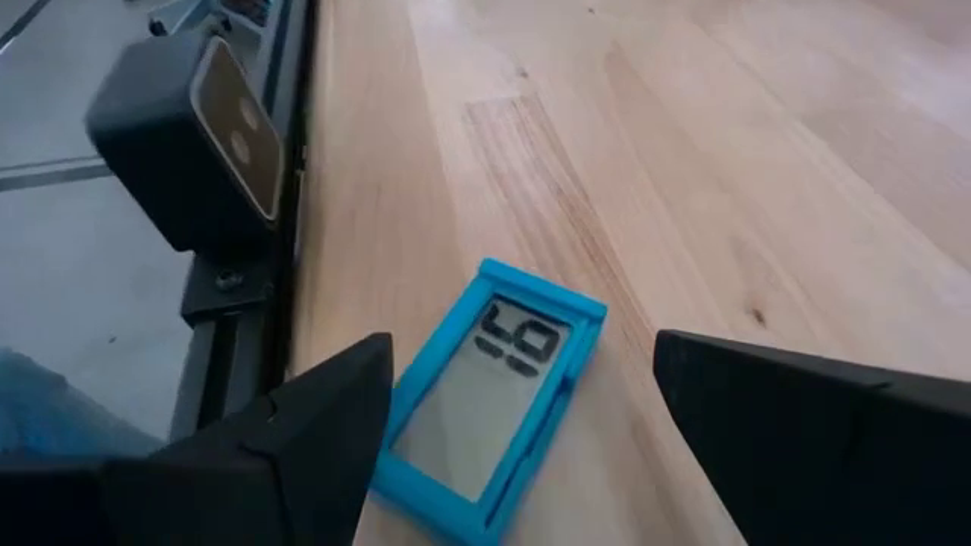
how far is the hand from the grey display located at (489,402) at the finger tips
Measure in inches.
0.5
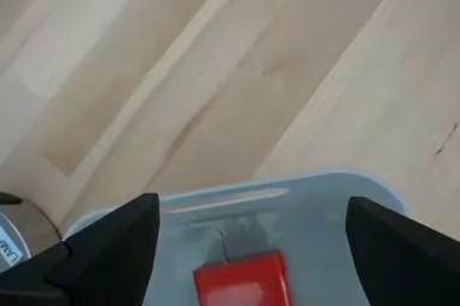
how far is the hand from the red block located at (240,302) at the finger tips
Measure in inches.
3.7
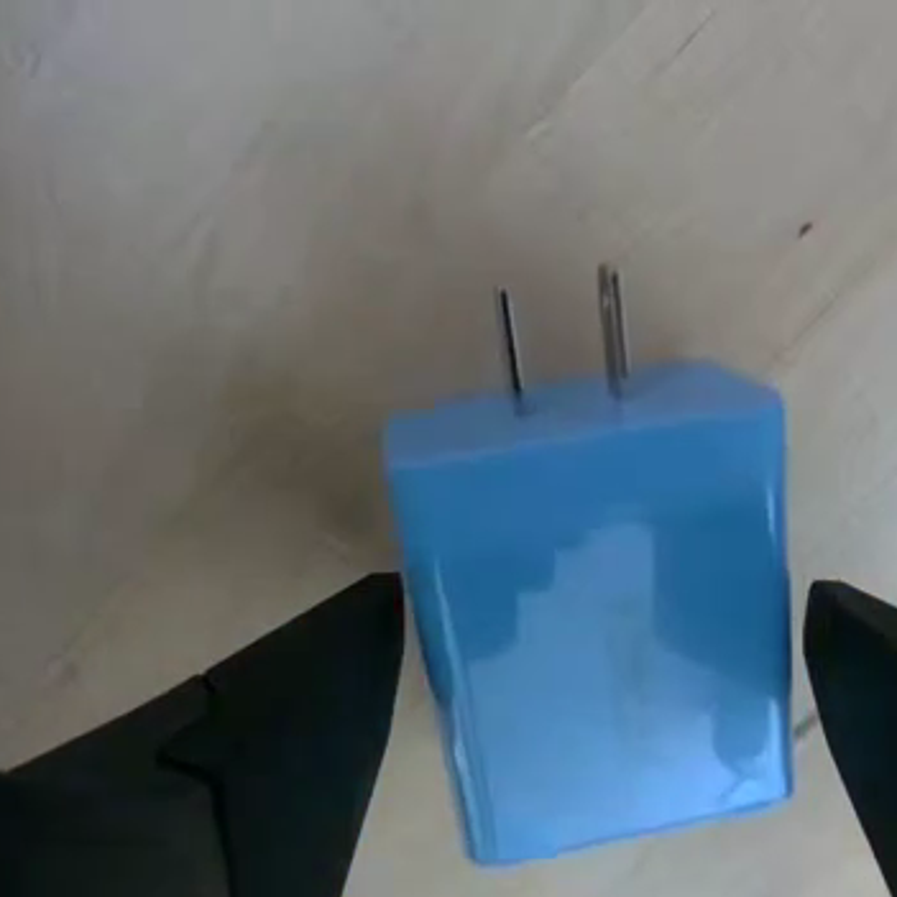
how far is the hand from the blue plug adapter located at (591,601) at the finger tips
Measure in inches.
0.6
